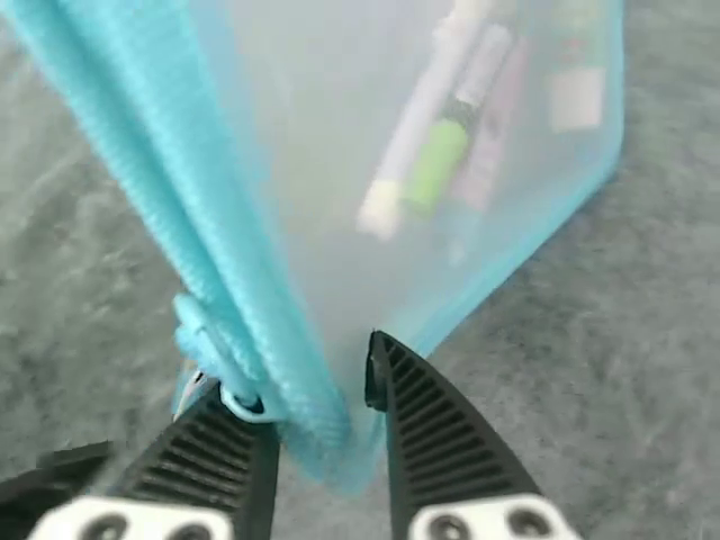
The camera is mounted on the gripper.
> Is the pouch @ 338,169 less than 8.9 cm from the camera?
no
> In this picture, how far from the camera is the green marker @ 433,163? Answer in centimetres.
18.2
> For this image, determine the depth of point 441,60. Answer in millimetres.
185
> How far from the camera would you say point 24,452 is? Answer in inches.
7.9
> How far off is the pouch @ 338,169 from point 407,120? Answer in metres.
0.033
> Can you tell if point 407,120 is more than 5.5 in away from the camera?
yes
